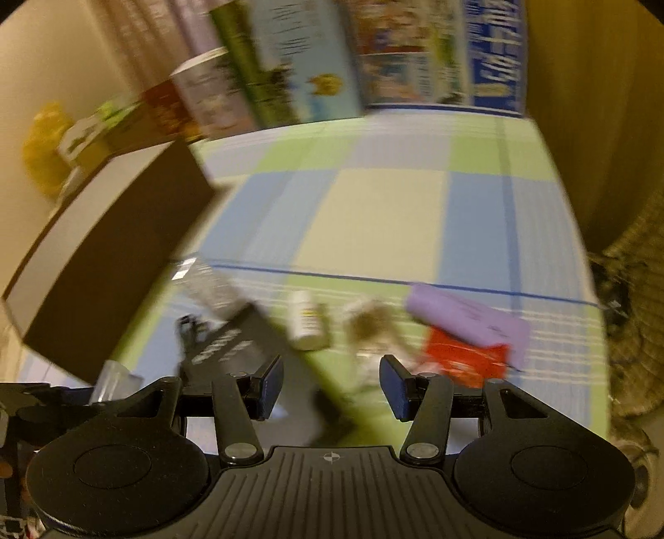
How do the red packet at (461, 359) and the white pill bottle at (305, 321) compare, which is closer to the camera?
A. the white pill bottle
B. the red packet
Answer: B
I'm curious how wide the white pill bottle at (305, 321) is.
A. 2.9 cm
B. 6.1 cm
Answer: A
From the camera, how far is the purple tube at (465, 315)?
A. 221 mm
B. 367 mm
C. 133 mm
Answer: A
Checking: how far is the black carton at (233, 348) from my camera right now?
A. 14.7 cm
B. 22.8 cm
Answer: B
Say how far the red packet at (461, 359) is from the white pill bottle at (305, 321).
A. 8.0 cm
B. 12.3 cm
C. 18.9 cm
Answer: B
